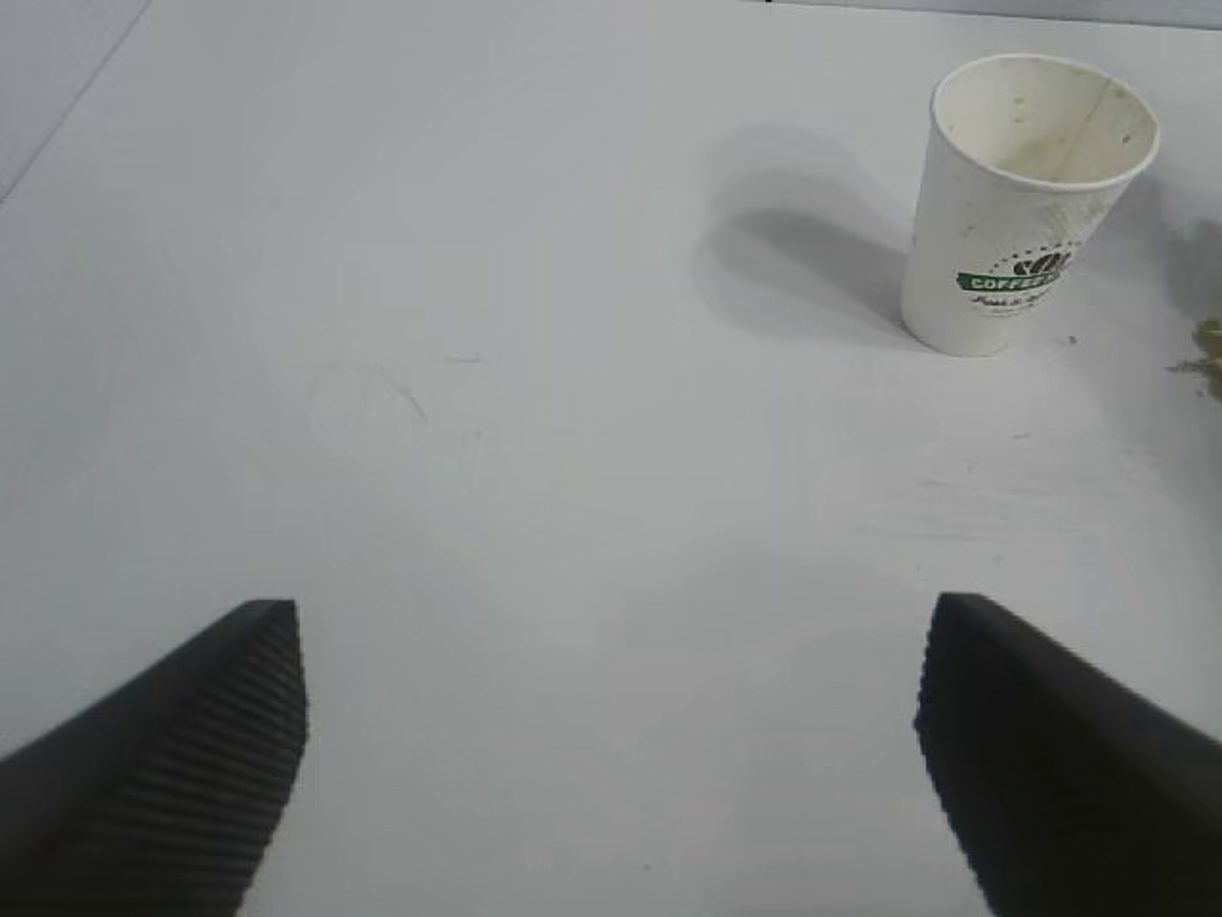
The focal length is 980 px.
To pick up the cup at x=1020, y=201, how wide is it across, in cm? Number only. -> 7.9
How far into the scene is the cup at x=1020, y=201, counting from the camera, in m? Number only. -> 0.386
